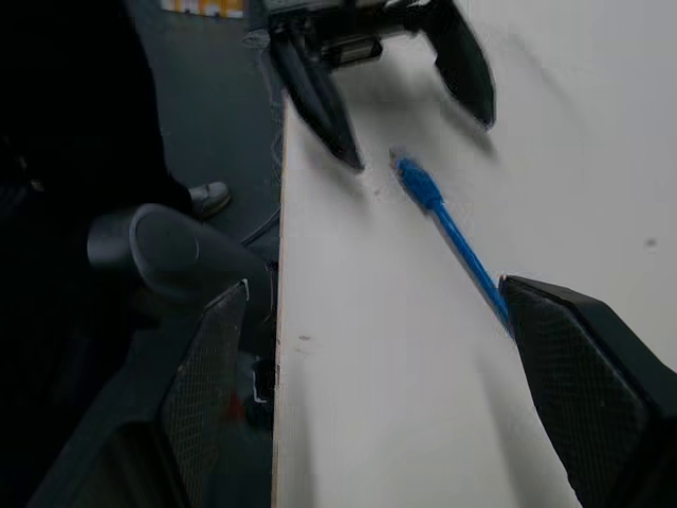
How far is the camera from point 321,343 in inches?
6.60

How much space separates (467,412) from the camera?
0.490 feet

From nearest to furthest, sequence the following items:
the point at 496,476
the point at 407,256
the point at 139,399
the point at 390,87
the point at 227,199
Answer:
1. the point at 139,399
2. the point at 496,476
3. the point at 407,256
4. the point at 390,87
5. the point at 227,199

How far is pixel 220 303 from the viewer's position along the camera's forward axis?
9.0cm

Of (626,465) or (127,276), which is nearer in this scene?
(626,465)

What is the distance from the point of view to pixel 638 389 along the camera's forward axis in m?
0.060

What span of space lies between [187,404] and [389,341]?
0.360ft

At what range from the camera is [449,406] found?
15.1 centimetres

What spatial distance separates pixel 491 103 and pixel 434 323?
0.380 feet

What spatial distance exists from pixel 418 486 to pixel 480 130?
0.183m

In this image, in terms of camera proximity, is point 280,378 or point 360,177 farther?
point 360,177

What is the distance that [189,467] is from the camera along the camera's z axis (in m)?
0.067

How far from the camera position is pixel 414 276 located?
7.18 inches

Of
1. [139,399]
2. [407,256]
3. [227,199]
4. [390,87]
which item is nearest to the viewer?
[139,399]

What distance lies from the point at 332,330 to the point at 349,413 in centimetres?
3.3

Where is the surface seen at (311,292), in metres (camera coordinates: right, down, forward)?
(-0.009, 0.017, 0.181)

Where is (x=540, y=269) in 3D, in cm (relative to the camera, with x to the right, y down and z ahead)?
(9.0, 0.7, 18.1)

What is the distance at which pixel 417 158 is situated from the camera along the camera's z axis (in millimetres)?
223

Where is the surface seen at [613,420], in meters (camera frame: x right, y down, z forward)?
(0.043, 0.026, 0.064)

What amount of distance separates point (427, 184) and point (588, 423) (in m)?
0.149

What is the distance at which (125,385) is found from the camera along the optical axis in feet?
0.210

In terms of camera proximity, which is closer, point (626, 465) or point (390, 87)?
point (626, 465)

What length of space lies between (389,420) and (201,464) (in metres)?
0.092
